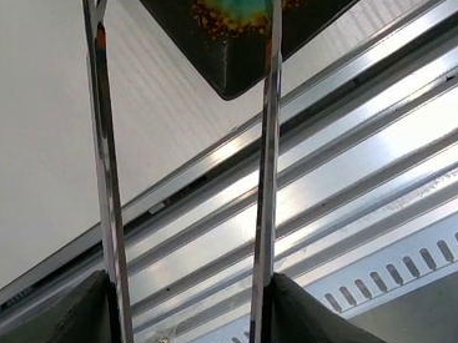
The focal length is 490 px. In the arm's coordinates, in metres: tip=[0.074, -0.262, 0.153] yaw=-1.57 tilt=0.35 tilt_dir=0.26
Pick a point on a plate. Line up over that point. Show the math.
Plate: at (212, 16)
Going straight down, the gripper lands at: (220, 128)
Offset right in the image ≈ -0.004 m
Offset up in the image ≈ 0.061 m
Image right, in the arm's axes = (cos(yaw), sin(yaw)) = (cos(-1.57), sin(-1.57)) = (0.001, -1.000)
Image up, in the arm's axes = (-sin(yaw), cos(yaw)) = (1.000, 0.001)
Move = offset right · image right + offset up · image up = -0.004 · (0.001, -1.000) + 0.061 · (1.000, 0.001) = (0.061, 0.004) m
Target = tip + move = (0.074, -0.262) + (0.061, 0.004) = (0.135, -0.258) m
Distance to move = √(0.061² + 0.004²) = 0.061 m
Lined up before the move (within 0.02 m)? 0.061 ≥ 0.02, so no
